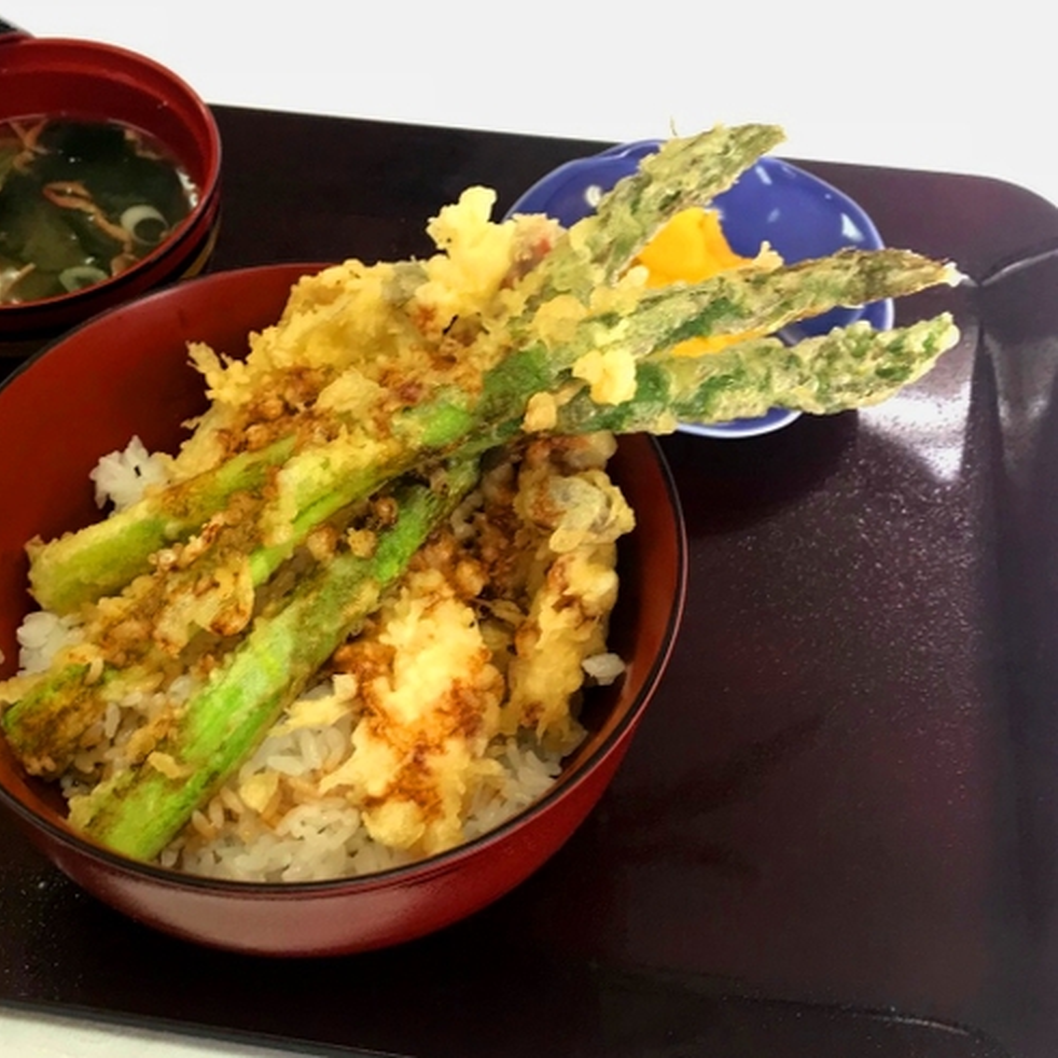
[request] Estimate the camera's range to the blue ceramic plate. [inches] Digits only.
[reply] 18.2
[request] Estimate the camera's range to the green asparagus spear @ (578, 412). [inches] Digits only.
[reply] 13.6
[request] How far should the jaws open to grab the blue ceramic plate, in inches? Digits only.
[reply] 3.5
[request] Looking at the picture, what's the actual width of the green asparagus spear @ (578, 412), in inches? Digits only.
[reply] 0.7
